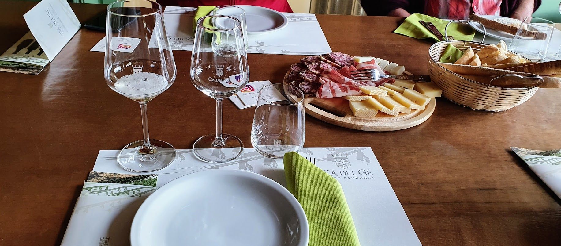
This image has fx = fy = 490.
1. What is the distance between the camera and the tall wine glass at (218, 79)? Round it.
Close to 72cm.
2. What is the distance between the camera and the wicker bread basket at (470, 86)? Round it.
Close to 88cm.
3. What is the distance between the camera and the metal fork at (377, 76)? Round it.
Close to 94cm.
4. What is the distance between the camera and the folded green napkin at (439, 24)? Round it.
Close to 130cm.
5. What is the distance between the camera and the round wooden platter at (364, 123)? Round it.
Close to 84cm.
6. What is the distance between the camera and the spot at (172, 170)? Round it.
Close to 72cm.
